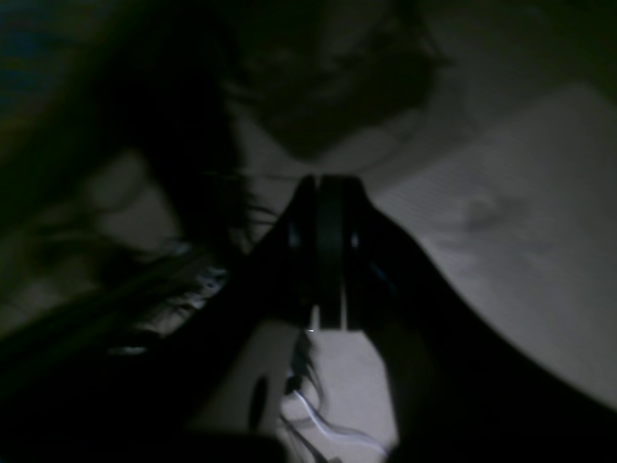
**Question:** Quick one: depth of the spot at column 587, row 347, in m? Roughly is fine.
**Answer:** 0.18 m

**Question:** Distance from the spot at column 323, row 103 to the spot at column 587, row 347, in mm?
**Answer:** 192 mm

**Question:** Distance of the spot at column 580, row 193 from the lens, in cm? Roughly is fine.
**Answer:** 17 cm

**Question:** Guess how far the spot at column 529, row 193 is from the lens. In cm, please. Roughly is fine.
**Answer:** 17 cm

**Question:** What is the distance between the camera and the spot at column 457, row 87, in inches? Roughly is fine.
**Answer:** 7 in

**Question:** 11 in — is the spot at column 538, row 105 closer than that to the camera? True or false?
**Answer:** true

